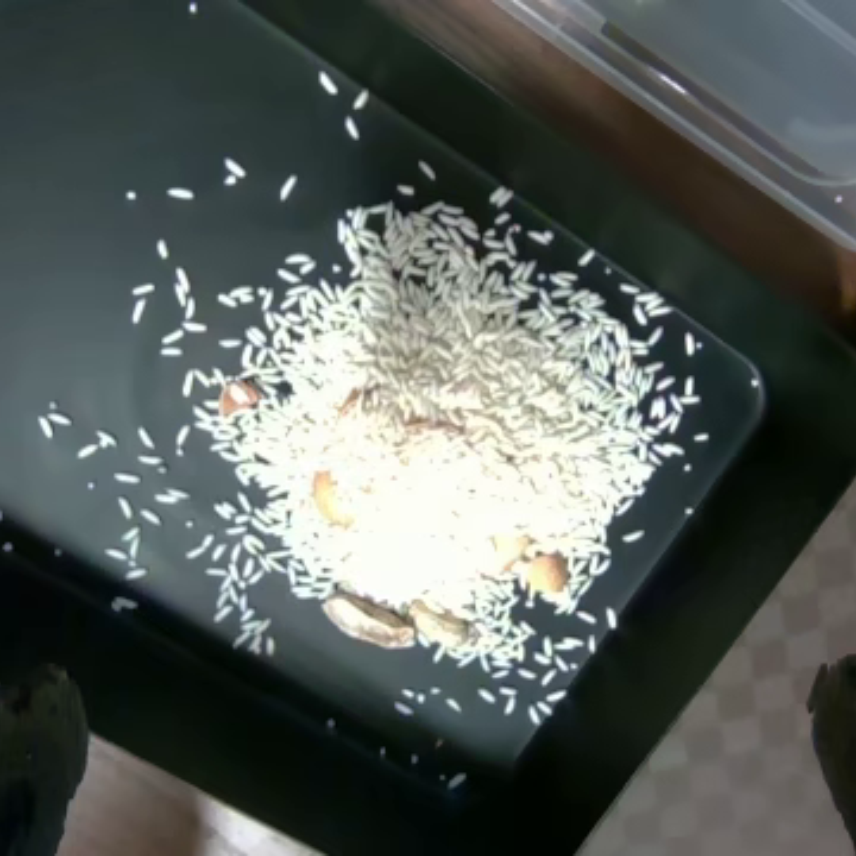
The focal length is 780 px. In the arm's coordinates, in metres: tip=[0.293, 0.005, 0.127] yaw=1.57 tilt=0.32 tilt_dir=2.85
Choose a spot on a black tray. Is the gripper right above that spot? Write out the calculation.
Black tray: pixel (17, 120)
Spot straight below the gripper: (397, 480)
Offset right in the image ≈ -0.101 m
Offset up in the image ≈ 0.098 m
Image right, in the arm's axes = (cos(yaw), sin(yaw)) = (cos(1.57), sin(1.57)) = (0.001, 1.000)
Image up, in the arm's axes = (-sin(yaw), cos(yaw)) = (-1.000, 0.001)
Move = offset right × image right + offset up × image up = -0.101 × (0.001, 1.000) + 0.098 × (-1.000, 0.001) = (-0.098, -0.101) m
Goal = tip + move = (0.293, 0.005) + (-0.098, -0.101) = (0.195, -0.096) m
Length of the move = √((-0.098)² + (-0.101)²) = 0.141 m
Lined up (within 0.02 m)? 0.141 ≥ 0.02, so no
